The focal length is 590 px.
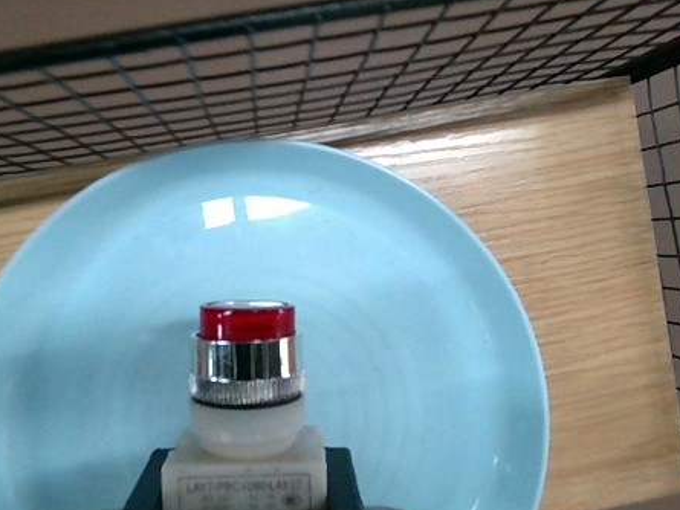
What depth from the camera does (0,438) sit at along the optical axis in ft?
0.582

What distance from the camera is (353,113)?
0.658ft

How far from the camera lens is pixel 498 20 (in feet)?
0.478

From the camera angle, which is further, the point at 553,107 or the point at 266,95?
the point at 553,107

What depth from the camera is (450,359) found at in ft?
0.674

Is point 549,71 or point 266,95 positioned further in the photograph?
point 549,71

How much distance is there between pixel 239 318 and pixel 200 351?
0.012 m

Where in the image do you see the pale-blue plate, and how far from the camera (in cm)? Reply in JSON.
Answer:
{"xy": [407, 329], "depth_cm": 20.4}

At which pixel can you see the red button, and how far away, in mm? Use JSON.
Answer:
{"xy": [246, 373], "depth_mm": 132}

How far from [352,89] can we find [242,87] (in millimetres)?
35

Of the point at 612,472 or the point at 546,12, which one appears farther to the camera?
the point at 612,472

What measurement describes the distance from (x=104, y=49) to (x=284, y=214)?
98 millimetres

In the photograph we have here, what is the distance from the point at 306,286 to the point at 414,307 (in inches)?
1.48

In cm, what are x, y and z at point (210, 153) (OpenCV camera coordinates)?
(-4.1, -3.2, 18.6)

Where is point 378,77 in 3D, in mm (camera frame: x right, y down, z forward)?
(10, -49, 163)

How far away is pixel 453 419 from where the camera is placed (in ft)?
0.676

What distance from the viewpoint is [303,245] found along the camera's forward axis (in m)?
0.198

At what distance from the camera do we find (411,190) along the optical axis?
0.193 metres

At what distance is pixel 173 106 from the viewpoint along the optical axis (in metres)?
0.154
